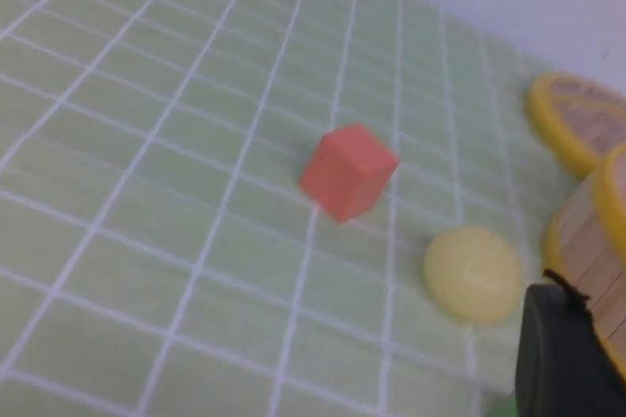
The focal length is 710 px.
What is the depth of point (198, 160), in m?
0.381
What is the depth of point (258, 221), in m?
0.364
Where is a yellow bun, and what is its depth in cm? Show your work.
Pixel: (472, 269)
Edges: (454, 315), (493, 233)
Size in pixels = sqrt((493 - 454)^2 + (315 - 233)^2) = 91 px
True size: about 5.0 cm
Distance = focal length * true size / size in pixels = 710 * 5.0 / 91 = 39.0 cm
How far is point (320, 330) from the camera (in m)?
0.326
